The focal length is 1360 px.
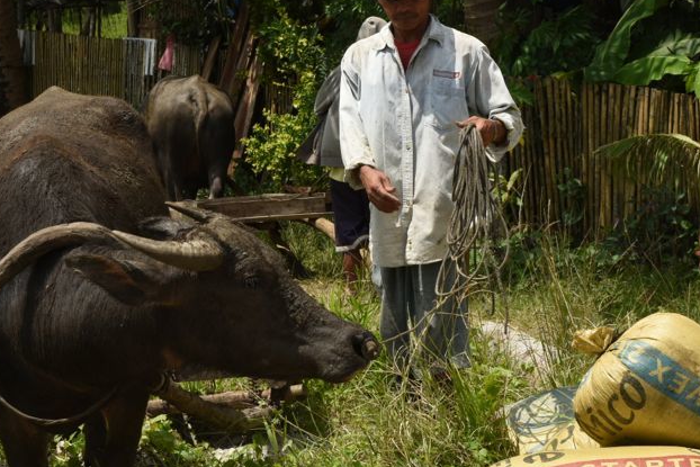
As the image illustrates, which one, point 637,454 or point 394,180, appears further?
point 394,180

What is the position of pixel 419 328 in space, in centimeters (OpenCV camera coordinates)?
(28, 39, 558)

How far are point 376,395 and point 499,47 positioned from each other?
4.61 meters

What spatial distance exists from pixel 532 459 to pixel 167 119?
6815mm

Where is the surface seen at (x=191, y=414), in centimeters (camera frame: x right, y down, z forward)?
(-68, 77, 579)

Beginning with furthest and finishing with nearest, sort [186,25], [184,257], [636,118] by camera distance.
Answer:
[186,25] > [636,118] > [184,257]

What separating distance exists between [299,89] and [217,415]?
6.03 meters

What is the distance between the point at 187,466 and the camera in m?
5.61

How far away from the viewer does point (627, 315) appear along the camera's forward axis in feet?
22.8

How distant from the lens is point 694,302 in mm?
7599

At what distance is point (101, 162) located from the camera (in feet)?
17.3

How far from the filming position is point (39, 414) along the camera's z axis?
4.56 meters

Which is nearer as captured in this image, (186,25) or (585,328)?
(585,328)

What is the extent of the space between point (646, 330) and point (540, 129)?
5.12 metres

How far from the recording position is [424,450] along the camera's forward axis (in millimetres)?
5011

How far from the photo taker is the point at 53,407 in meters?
4.57

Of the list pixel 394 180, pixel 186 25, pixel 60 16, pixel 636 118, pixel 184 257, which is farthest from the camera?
pixel 60 16

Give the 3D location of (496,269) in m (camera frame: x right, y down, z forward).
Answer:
(0.56, 0.14, 5.23)

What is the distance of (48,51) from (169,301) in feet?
41.2

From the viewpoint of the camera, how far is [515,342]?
22.2 ft

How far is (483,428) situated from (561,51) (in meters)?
4.91

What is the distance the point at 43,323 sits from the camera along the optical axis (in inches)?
171

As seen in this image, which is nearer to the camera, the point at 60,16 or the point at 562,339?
the point at 562,339
